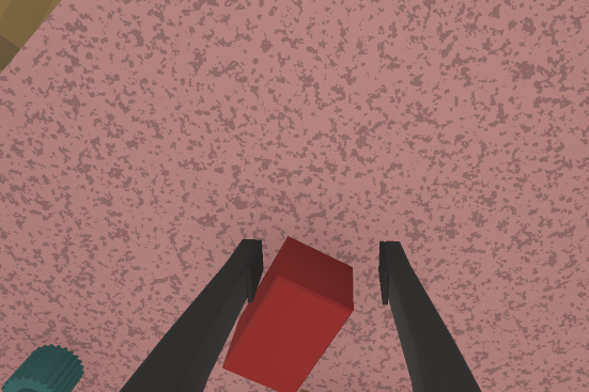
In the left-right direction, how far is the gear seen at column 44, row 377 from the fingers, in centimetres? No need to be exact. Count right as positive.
-13

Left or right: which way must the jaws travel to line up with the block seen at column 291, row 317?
left

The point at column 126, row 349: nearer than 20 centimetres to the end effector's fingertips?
Yes

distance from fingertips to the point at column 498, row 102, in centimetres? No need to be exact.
9

